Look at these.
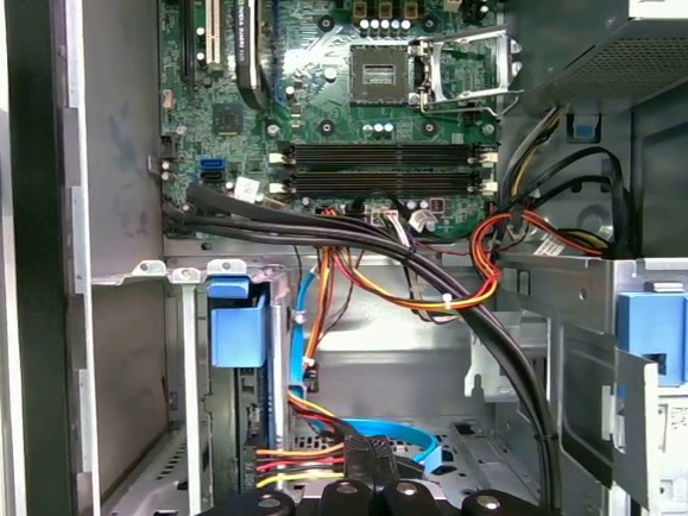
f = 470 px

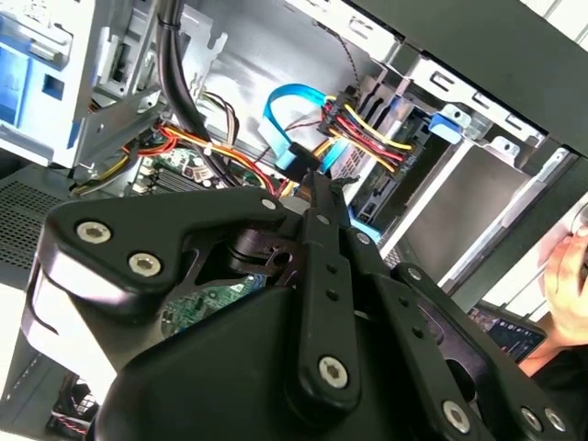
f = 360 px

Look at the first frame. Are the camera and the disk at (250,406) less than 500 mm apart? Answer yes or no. Yes
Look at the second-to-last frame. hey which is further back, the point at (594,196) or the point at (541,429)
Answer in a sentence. Of the point at (594,196) and the point at (541,429), the camera is farther from the point at (594,196).
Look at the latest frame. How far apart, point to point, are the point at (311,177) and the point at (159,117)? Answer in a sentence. In the real scene, the point at (311,177) and the point at (159,117) are separated by 215 mm, point to point.
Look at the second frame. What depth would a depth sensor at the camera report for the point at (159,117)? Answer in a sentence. The point at (159,117) appears at a camera distance of 312 mm.
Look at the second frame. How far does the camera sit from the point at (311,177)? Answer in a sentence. The point at (311,177) lies at roughly 150 mm from the camera.
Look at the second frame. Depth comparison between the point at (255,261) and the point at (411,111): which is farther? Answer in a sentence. Of the point at (255,261) and the point at (411,111), the one sitting further away is the point at (411,111).
